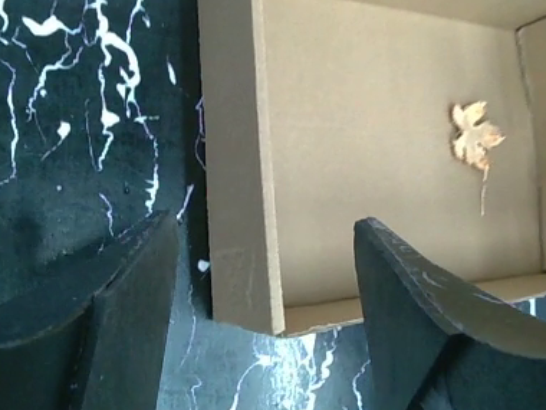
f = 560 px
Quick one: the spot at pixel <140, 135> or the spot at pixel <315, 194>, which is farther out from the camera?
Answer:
The spot at pixel <315, 194>
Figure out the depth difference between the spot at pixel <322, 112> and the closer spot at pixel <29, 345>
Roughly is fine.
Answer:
24 centimeters
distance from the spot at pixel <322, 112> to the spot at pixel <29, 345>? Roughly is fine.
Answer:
26 centimeters
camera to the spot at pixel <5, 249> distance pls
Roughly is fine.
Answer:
23 centimeters
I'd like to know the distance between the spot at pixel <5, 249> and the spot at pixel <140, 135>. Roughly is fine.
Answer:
8 centimeters
